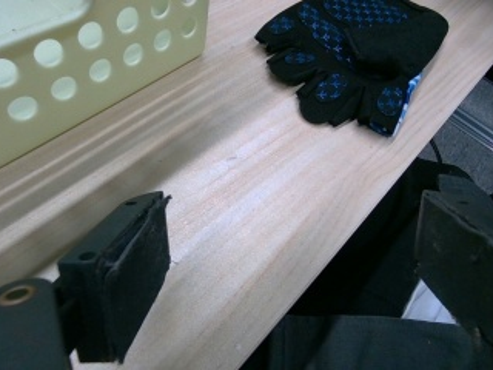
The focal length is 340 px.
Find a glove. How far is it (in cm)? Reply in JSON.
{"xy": [352, 47], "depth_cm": 17.5}
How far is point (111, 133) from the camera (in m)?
0.14
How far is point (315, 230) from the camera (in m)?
0.13
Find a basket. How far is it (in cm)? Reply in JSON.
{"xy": [45, 59], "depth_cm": 10.6}
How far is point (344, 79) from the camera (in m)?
0.17
